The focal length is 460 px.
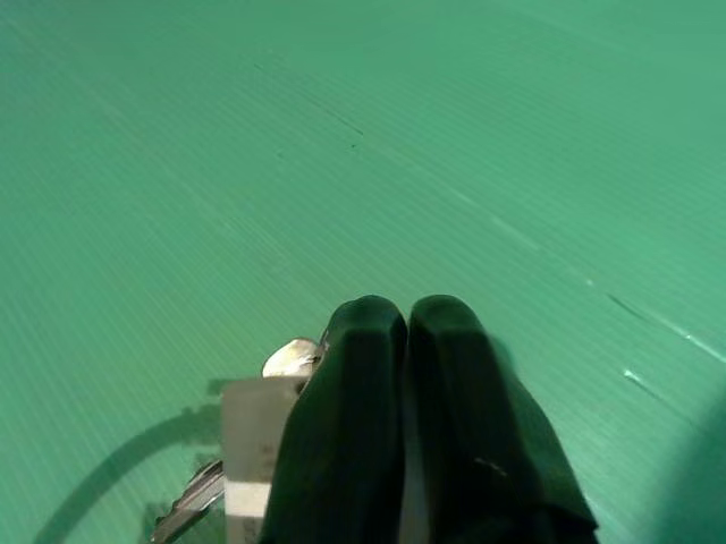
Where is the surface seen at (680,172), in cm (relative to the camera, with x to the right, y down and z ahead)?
(9.8, -3.1, 14.3)

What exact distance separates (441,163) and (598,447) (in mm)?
95

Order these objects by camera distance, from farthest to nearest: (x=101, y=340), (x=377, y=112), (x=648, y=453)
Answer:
(x=377, y=112) → (x=101, y=340) → (x=648, y=453)

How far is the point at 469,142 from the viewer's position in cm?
15.7

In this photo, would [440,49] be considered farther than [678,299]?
Yes

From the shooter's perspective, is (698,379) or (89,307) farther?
(89,307)

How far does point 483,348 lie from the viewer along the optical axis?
0.246 feet

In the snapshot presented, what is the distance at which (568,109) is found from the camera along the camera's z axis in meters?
0.16

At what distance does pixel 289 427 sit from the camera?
6.9 cm

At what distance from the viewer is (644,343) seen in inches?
4.72

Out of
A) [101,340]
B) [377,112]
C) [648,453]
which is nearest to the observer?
[648,453]

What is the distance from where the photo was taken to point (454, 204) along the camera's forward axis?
0.15 m

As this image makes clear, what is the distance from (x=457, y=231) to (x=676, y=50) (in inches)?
4.35

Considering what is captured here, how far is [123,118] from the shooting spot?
0.18 metres

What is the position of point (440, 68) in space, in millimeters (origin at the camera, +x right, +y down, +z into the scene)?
(28, -77, 174)

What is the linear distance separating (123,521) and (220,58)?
17.1cm

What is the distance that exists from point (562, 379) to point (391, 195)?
7.5 cm

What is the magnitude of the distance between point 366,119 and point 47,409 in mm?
136

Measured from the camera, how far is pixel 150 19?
0.21 m

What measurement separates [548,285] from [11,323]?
164 millimetres

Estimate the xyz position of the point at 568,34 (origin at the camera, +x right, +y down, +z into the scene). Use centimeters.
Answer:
(7.7, -9.1, 17.5)

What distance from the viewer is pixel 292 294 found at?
0.14m

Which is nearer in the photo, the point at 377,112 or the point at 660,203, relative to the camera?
the point at 660,203
